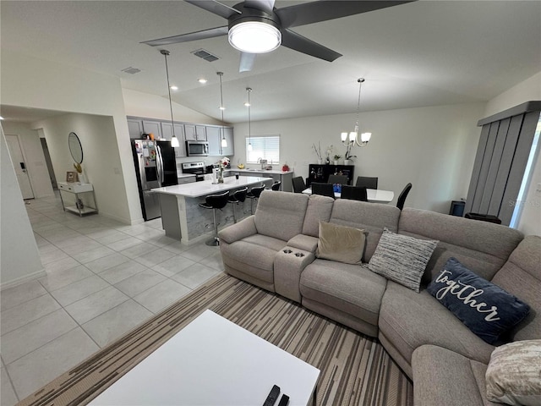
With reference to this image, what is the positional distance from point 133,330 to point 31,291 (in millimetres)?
1653

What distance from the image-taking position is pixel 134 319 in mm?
2057

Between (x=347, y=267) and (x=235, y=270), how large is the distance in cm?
135

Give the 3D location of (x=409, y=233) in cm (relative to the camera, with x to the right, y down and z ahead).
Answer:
(137, 30, 204)

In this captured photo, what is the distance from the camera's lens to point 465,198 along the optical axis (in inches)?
182

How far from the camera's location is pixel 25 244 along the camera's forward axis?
2621mm

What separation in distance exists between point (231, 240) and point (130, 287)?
133 cm

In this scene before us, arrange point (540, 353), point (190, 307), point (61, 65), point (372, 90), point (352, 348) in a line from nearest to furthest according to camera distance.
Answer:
1. point (540, 353)
2. point (352, 348)
3. point (190, 307)
4. point (61, 65)
5. point (372, 90)

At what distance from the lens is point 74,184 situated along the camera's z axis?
194 inches

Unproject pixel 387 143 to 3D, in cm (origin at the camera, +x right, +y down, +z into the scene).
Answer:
(290, -148, 514)

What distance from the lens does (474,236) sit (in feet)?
5.66

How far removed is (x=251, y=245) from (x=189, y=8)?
8.60 ft

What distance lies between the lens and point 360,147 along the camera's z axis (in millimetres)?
5496

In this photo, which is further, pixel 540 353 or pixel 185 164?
pixel 185 164

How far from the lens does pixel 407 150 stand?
4961 mm

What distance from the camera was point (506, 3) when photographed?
5.35ft

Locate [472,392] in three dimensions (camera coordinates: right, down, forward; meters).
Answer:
(1.00, 0.94, 1.02)

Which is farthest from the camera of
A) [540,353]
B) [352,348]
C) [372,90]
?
[372,90]

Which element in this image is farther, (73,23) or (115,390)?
(73,23)

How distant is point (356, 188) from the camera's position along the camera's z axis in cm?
319

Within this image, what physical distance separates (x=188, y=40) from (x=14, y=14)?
6.20 ft

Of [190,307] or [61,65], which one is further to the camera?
[61,65]

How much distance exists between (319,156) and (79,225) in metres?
6.14
